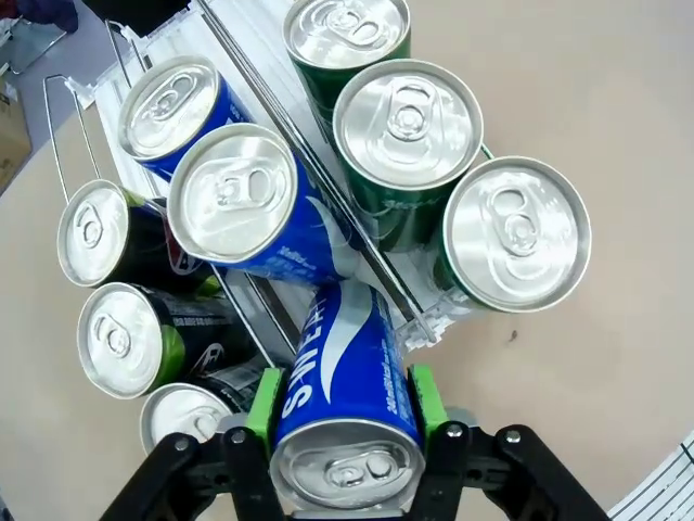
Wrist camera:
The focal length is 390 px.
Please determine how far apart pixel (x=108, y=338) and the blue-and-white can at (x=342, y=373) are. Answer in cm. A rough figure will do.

11

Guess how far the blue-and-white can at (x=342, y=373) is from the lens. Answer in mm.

122

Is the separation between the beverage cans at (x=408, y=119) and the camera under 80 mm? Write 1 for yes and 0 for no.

0

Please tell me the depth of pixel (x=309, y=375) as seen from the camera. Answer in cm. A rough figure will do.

13

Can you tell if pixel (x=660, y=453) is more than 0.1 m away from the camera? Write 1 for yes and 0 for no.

1

